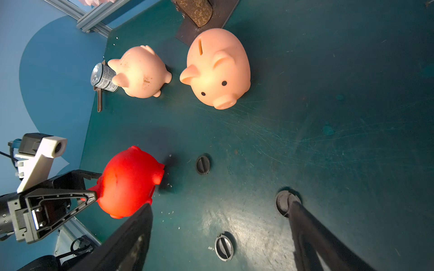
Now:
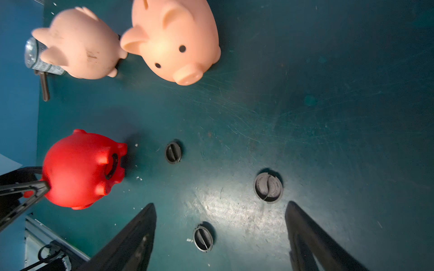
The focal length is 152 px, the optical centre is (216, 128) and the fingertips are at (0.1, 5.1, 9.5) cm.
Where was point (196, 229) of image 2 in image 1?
[218, 238]
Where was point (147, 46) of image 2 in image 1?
[198, 80]
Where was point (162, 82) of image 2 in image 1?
[199, 104]
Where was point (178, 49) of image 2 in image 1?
[221, 83]
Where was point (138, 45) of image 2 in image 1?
[190, 79]
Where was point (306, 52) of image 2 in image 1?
[325, 89]
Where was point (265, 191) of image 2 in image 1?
[285, 208]
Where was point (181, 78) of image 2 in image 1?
[219, 104]
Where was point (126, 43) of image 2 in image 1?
[184, 77]
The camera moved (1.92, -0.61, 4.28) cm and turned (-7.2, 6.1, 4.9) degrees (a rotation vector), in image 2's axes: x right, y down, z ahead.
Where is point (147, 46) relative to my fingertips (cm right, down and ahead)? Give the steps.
Same point in image 1: (198, 80)
Lens distortion: small
Corrected for the turn = (198, 80) rotated by (7.2, -6.1, -4.9) degrees = (175, 59)
Parallax in x = 175 - 147 = 28 px
Pixels from centre = 175 - 216 = -41 px
Depth = (focal length * move right - pixels from centre * move ahead) / parallax = (152 * 1.92 - (-41) * 4.28) / 28 = (291.84 - (-175.48)) / 28 = 467.32 / 28 = 16.7 cm
Right of the camera: about -7.6 cm
Down from the camera: about -8.4 cm
Offset = (right, down, depth) - fingertips = (-7.6, -8.4, 16.7) - (0.1, 5.1, 9.5) = (-7.7, -13.5, 7.2) cm
Would closing now pinch that exact spot? no
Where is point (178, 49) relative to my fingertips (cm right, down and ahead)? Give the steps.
Same point in image 1: (221, 83)
Lens distortion: small
Corrected for the turn = (221, 83) rotated by (7.2, -6.1, -4.9) degrees = (200, 62)
Parallax in x = 200 - 178 = 22 px
Pixels from centre = 200 - 216 = -16 px
Depth = (focal length * move right - pixels from centre * move ahead) / parallax = (152 * 1.92 - (-16) * 4.28) / 22 = (291.84 - (-68.48)) / 22 = 360.32 / 22 = 16.4 cm
Right of the camera: about -4.1 cm
Down from the camera: about -7.9 cm
Offset = (right, down, depth) - fingertips = (-4.1, -7.9, 16.4) - (0.1, 5.1, 9.5) = (-4.2, -13.0, 6.9) cm
Would closing now pinch that exact spot? no
